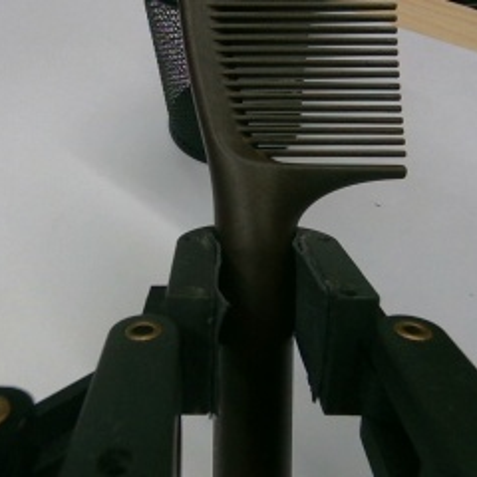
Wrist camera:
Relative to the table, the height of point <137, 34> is 0 mm.
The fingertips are 92 mm off the table.
